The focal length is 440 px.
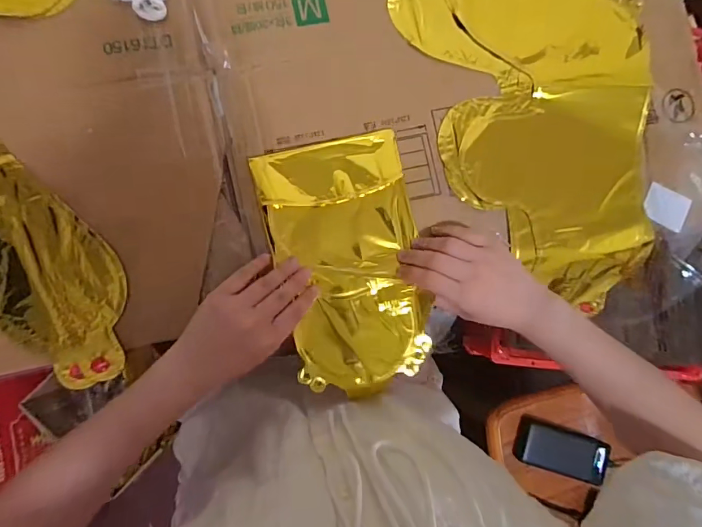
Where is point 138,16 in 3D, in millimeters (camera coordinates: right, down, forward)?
(-205, -239, 423)

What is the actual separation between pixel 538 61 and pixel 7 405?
1.07 metres

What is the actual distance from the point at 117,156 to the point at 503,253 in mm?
372

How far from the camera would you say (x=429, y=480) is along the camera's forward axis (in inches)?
11.61

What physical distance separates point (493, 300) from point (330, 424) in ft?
0.61

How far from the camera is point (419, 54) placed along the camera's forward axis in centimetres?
44.8

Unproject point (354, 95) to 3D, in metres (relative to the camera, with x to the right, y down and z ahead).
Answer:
(0.003, -0.169, 0.442)

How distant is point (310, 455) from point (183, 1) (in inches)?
17.17

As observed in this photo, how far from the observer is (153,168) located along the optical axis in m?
0.42

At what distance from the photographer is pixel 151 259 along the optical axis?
41.3 cm

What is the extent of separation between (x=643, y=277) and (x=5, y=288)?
639 millimetres

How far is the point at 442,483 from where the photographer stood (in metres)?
0.29

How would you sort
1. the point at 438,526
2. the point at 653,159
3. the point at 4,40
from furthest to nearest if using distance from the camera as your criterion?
the point at 653,159 > the point at 4,40 > the point at 438,526

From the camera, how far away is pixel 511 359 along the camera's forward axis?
2.326 ft

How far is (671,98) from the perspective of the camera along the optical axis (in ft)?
1.54

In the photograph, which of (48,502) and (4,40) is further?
(4,40)

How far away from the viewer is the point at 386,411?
1.405 ft

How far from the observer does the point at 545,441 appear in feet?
2.48

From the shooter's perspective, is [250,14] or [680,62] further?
[680,62]

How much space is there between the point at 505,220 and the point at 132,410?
38.9 cm

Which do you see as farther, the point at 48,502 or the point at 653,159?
the point at 653,159

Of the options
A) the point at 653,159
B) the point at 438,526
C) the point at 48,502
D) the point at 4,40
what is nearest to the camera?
the point at 438,526

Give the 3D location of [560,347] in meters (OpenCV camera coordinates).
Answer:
(0.194, 0.078, 0.406)
